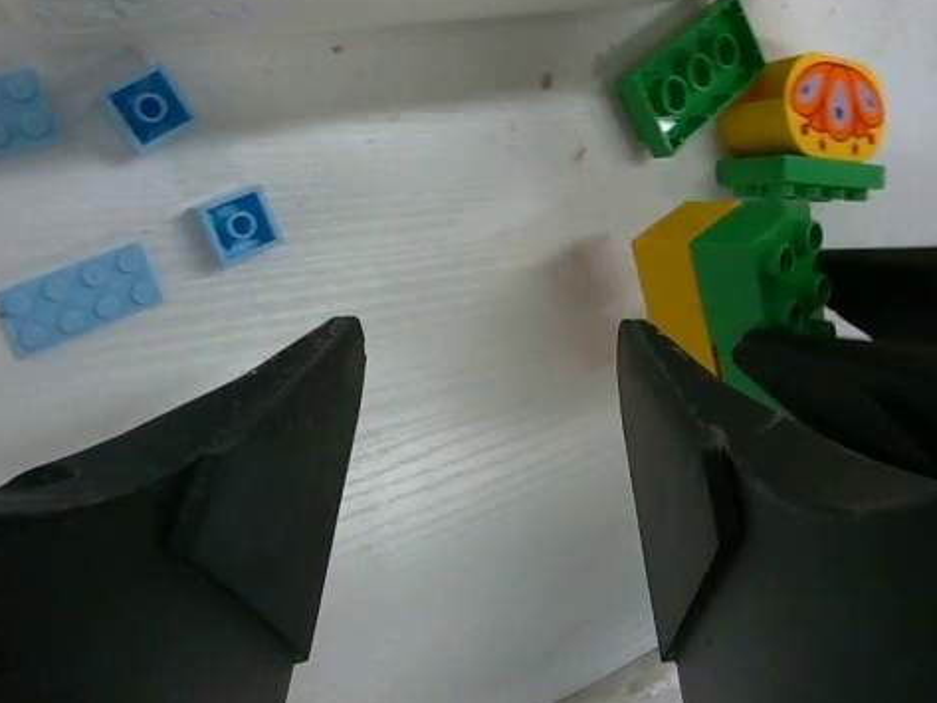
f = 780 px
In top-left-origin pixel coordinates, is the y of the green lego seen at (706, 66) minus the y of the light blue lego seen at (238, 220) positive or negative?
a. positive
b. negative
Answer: b
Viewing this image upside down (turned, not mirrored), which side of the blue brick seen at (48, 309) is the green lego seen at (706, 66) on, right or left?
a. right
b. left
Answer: b
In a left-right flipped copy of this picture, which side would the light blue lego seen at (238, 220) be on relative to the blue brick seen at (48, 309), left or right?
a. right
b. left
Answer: b
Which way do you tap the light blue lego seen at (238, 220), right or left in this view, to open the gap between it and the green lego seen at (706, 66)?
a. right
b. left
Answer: b
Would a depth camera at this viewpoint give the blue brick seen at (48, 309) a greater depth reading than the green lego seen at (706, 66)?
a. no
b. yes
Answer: a
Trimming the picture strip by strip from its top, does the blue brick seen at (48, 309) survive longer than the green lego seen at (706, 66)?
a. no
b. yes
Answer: b
